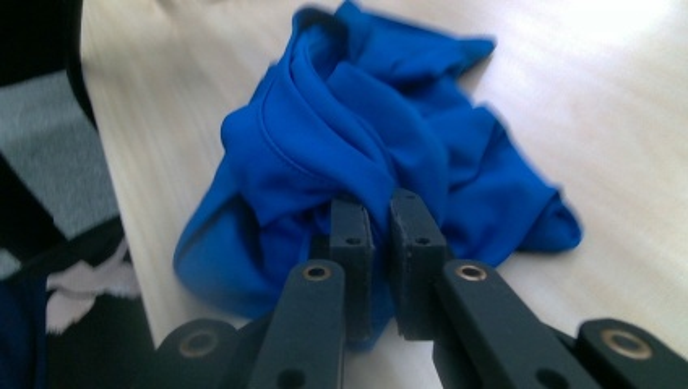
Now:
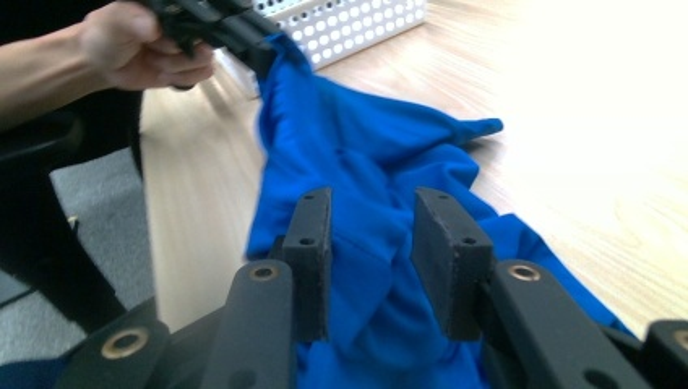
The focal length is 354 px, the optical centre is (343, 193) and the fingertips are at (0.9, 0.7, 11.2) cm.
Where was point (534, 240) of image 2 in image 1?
[499, 134]
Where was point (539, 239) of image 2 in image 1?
[503, 132]
